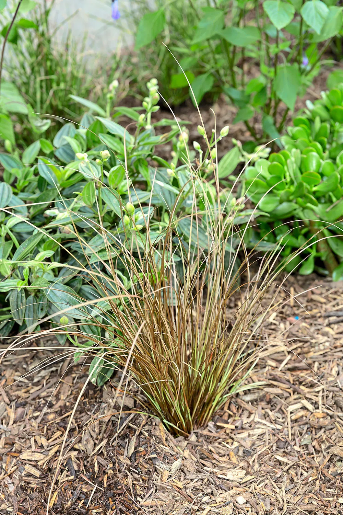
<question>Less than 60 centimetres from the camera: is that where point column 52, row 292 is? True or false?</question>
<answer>False</answer>
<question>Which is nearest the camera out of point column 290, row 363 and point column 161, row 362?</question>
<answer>Point column 161, row 362</answer>
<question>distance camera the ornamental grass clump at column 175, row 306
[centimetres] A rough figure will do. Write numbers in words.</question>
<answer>Ninety-four centimetres</answer>
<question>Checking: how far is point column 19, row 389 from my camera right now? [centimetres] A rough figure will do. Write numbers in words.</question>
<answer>Ninety-four centimetres</answer>
